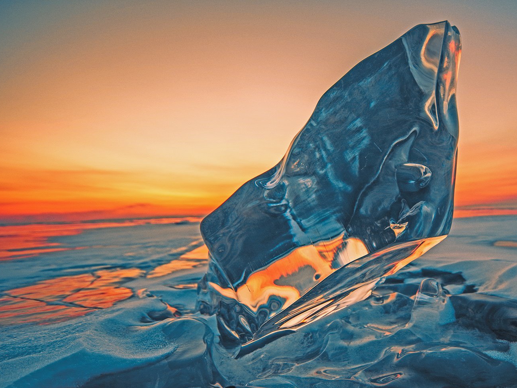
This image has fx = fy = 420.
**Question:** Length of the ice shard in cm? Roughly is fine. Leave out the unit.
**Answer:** 60

